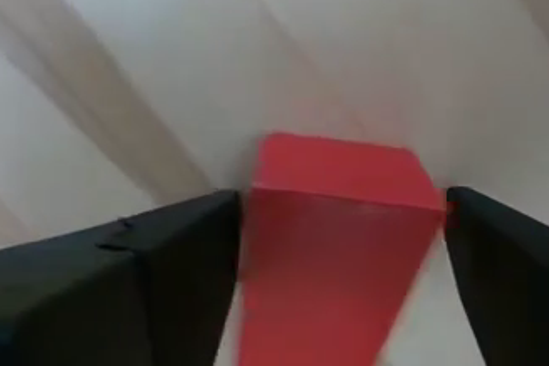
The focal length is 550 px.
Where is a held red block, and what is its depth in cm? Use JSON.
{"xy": [336, 274], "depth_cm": 9.7}
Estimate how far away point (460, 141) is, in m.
0.110
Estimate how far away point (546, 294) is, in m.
0.070
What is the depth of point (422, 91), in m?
0.107
